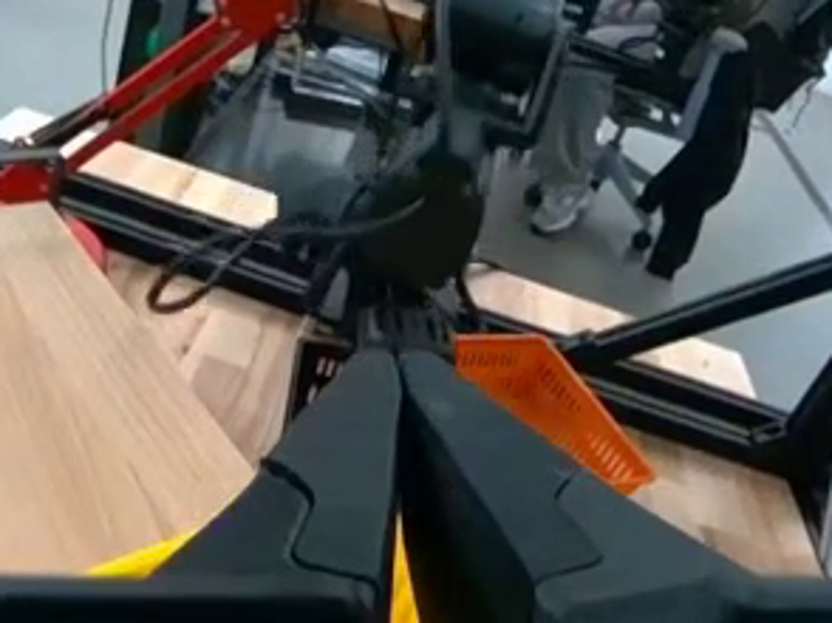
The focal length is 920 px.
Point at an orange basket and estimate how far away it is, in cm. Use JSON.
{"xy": [519, 366], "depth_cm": 72.3}
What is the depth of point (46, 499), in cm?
35.0
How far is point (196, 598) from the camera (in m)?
0.04
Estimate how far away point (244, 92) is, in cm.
284.5
